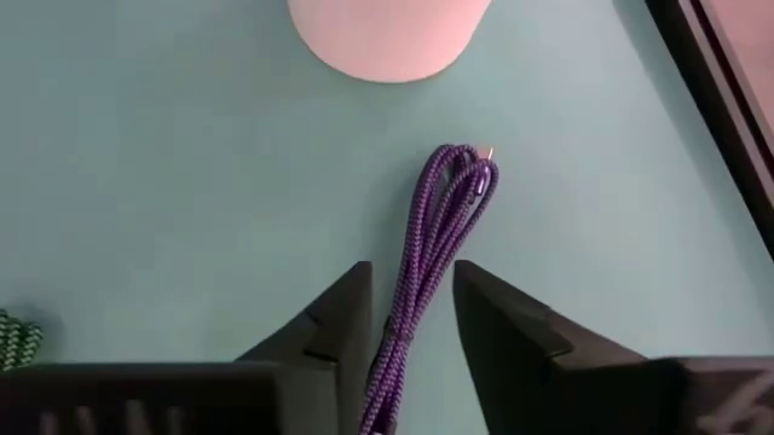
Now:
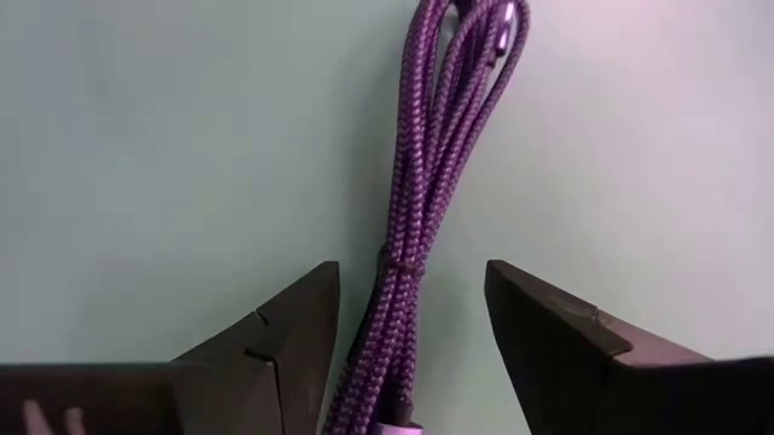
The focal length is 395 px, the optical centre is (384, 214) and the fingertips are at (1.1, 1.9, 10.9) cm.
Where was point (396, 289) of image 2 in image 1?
[393, 350]
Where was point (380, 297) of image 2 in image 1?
[383, 352]
